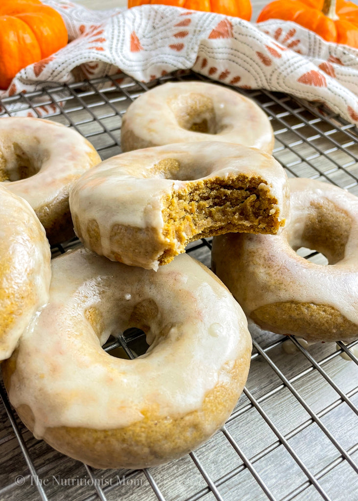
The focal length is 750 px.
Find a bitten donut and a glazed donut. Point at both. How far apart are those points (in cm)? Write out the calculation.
Bitten donut: pixel (176, 199), depth ≈ 25.7 cm
Glazed donut: pixel (143, 384), depth ≈ 23.6 cm
Offset across the image ≈ 6.1 cm
Depth offset = 25.7 - 23.6 = 2.1 cm
Distance = √(offset across the image² + depth offset²) = √(6.1² + 2.1²) = 6.5 cm
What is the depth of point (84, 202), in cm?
25.7
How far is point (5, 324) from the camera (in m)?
0.24
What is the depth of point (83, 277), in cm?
26.2
